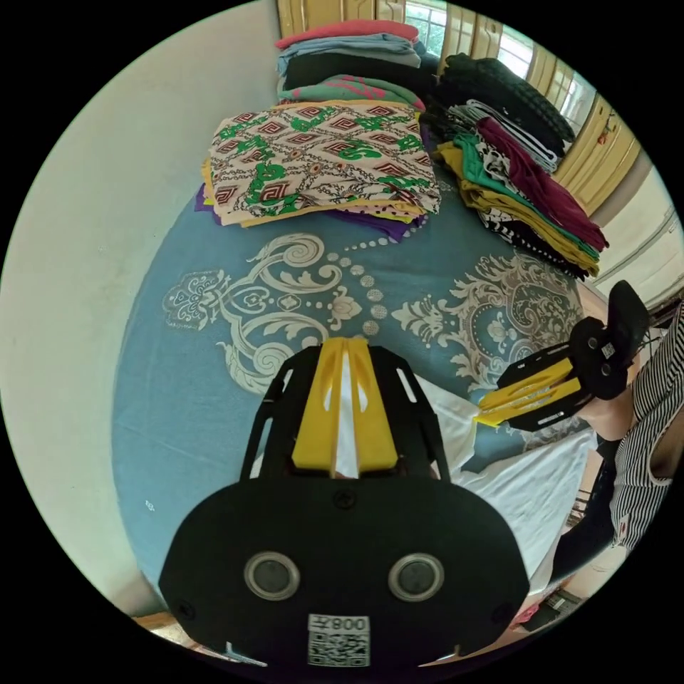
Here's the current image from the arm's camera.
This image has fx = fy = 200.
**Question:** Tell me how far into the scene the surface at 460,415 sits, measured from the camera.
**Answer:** 0.280 meters.

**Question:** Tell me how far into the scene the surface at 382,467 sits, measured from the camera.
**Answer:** 0.061 meters.

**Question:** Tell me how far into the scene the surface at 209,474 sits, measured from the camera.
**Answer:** 0.260 meters.

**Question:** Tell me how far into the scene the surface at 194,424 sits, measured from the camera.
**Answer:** 0.278 meters.

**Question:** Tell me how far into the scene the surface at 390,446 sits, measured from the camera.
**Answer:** 0.066 meters.

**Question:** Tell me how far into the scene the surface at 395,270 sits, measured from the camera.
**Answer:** 0.341 meters.

